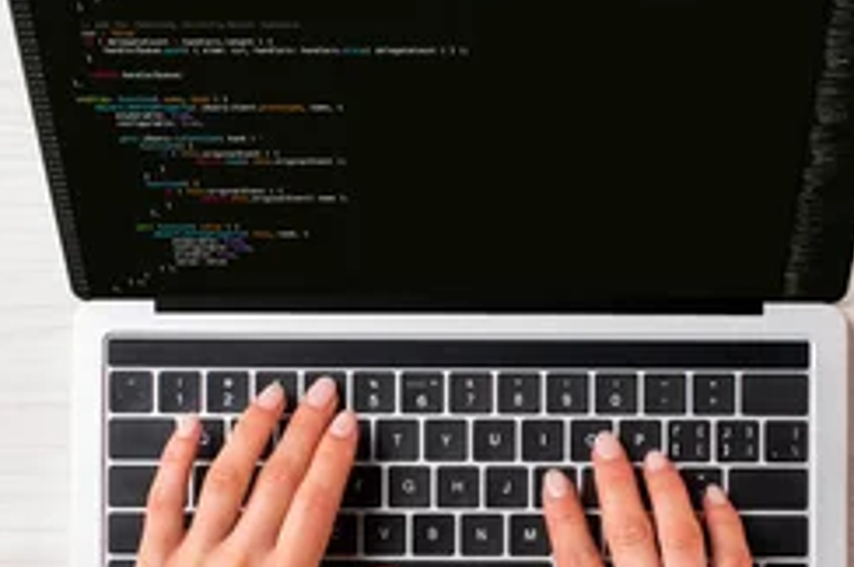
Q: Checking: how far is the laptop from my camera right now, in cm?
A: It's about 102.9 cm away.
